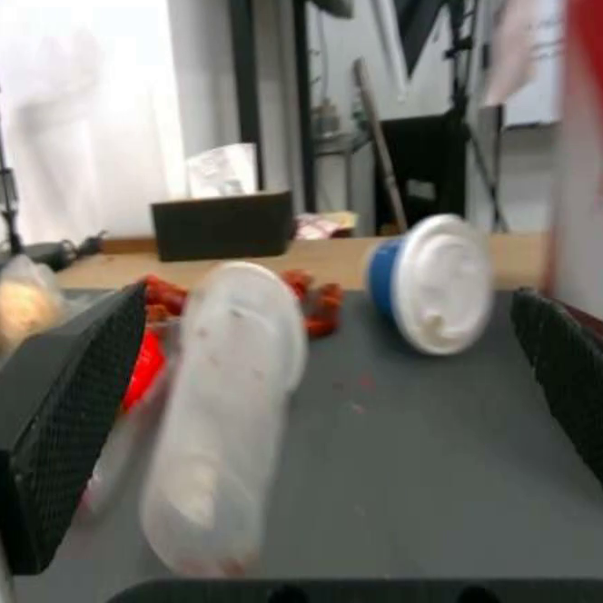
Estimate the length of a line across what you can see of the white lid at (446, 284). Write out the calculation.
True size ~ 9.0 cm
Edges: (391, 284), (492, 284)
Size in the image = 492 - 391 = 101 px
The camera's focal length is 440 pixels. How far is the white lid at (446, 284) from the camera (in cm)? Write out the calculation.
Distance = focal length * true size / size in the image = 440 * 9.0 / 101 = 39.2 cm
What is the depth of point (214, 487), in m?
0.203
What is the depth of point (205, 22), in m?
0.918
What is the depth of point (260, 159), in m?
0.954
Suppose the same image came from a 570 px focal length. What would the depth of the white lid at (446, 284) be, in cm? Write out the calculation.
Distance = focal length * true size / size in the image = 570 * 9.0 / 101 = 50.8 cm
